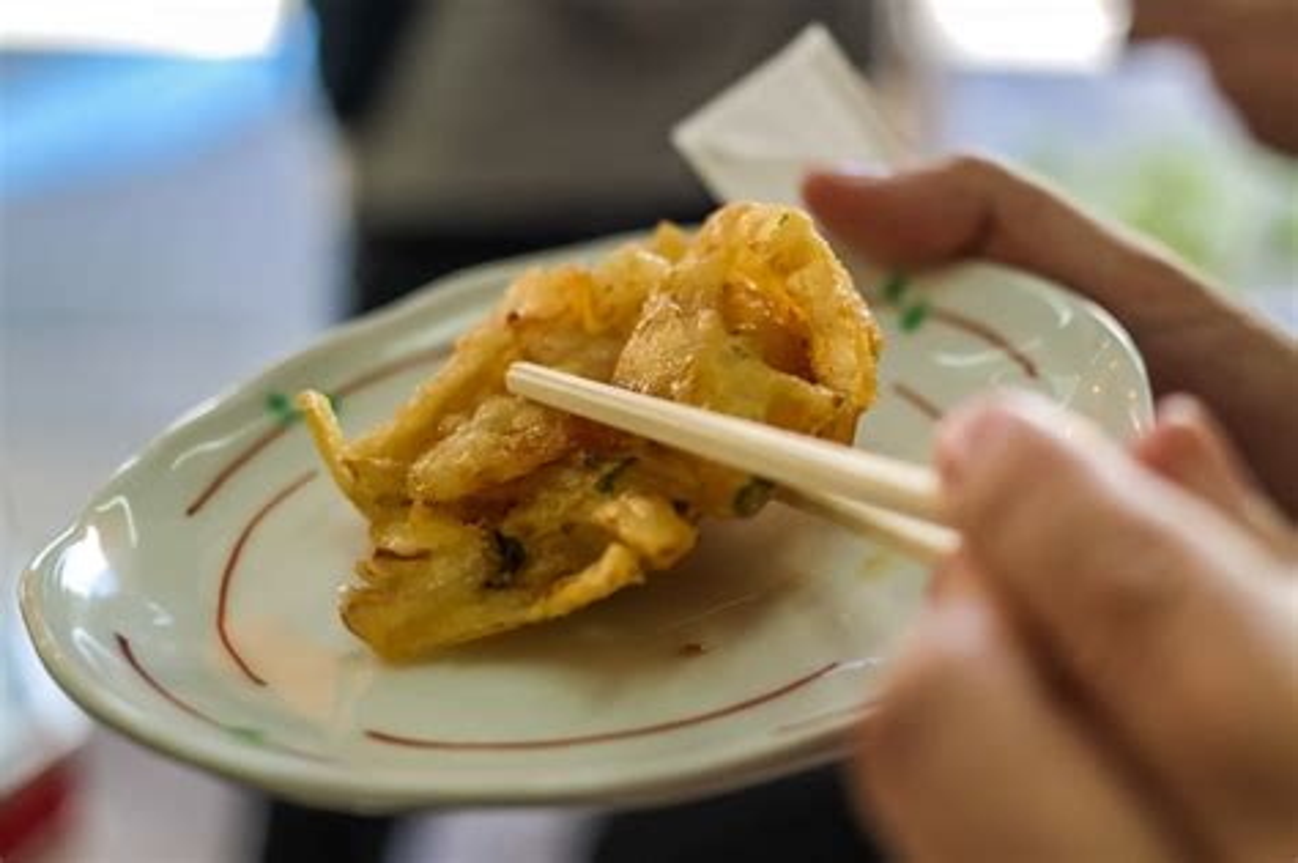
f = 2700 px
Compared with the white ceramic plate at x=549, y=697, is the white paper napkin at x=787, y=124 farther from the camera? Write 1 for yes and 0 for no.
1
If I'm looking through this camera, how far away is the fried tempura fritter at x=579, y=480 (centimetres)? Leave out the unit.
40.7
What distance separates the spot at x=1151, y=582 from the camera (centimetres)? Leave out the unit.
29.6
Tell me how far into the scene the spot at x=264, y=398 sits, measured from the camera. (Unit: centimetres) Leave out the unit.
46.3
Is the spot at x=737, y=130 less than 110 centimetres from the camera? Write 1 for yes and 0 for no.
1
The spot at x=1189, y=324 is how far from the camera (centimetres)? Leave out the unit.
49.4
